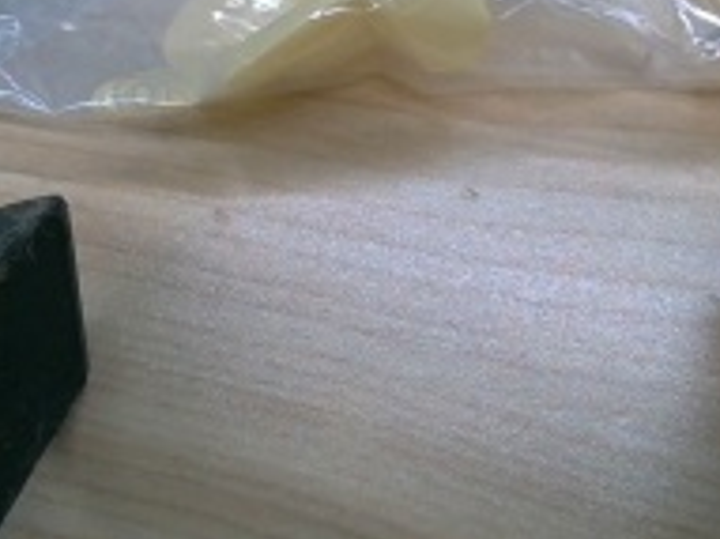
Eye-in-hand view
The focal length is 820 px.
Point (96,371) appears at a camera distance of 10 centimetres.
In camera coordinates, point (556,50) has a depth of 11 centimetres.
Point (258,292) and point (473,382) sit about 3 centimetres from each other.
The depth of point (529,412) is 10 centimetres.
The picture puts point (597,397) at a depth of 10 centimetres.
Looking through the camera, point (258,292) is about 11 centimetres away.
